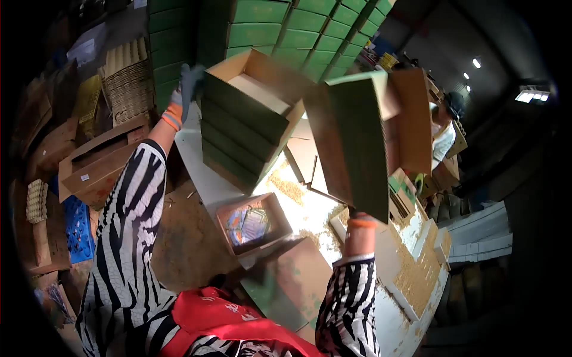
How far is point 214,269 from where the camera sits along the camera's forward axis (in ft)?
3.69

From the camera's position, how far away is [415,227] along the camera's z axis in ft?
3.51

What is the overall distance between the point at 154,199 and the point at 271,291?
0.41 metres

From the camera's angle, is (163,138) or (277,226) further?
(277,226)

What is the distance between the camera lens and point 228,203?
2.201 ft

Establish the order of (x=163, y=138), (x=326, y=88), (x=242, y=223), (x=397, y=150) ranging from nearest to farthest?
1. (x=326, y=88)
2. (x=163, y=138)
3. (x=397, y=150)
4. (x=242, y=223)

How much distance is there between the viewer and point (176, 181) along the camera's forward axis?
1.32 meters

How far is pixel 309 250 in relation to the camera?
1.859ft

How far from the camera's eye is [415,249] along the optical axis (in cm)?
94.4

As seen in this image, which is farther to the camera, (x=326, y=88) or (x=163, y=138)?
(x=163, y=138)

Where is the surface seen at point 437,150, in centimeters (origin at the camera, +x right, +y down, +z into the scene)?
(111.4, -16.7, 100.5)

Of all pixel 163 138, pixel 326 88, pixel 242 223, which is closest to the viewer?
pixel 326 88

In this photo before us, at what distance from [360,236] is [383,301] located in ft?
2.56

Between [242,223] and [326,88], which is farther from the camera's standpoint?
[242,223]

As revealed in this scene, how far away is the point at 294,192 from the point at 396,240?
0.63 metres

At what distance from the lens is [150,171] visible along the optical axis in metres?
0.26

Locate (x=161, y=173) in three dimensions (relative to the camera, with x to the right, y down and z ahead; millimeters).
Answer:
(-232, 0, 279)

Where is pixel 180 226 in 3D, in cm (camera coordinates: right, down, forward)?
(-82.1, 41.6, 119.3)

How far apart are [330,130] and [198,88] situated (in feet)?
1.15

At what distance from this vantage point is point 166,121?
0.30 meters

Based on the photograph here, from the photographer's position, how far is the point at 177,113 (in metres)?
0.31

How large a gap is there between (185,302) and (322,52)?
102.4cm

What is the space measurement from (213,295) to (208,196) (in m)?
0.38
